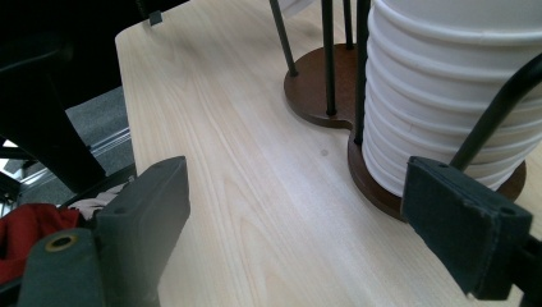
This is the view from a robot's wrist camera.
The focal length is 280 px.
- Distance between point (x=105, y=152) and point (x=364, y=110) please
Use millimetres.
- Roughly 1436mm in a straight line.
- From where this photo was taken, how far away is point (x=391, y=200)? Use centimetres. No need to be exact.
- I'd say 17cm.
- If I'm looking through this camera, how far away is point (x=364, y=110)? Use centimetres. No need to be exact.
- About 17cm from the camera.
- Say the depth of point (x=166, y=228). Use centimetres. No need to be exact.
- Close to 8cm.
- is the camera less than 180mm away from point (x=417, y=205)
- Yes
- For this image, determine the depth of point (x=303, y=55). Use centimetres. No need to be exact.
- Somewhere near 28cm.
